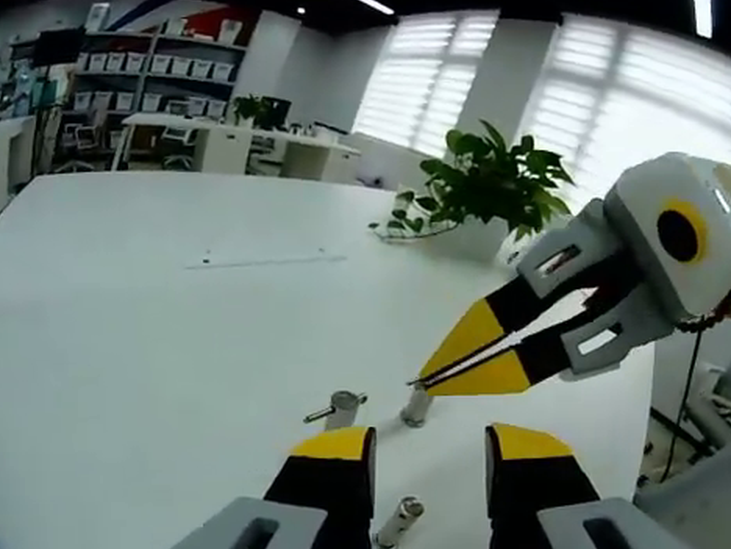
Give me the depth of the spot at pixel (436, 47). [cm]
I'd estimate 302.9 cm.
Which object lies further away from the lens, the pins at (417, 405) or the spot at pixel (249, 200)?
The spot at pixel (249, 200) lies farther out.
How far is the spot at pixel (185, 460) from where the picture was taken (cm)?
The camera is 18.7 cm from the spot at pixel (185, 460).
Tell me the distance between the camera and the spot at pixel (422, 407). [cm]
Estimated at 27.4 cm.
whats closer to the camera the spot at pixel (316, 88) or the spot at pixel (695, 150)
the spot at pixel (695, 150)
Report the depth value at the spot at pixel (433, 152). [cm]
It's about 310.9 cm away.
How far from the spot at pixel (433, 152) is the pins at (417, 405) (cm)?
roughly 319.5 cm
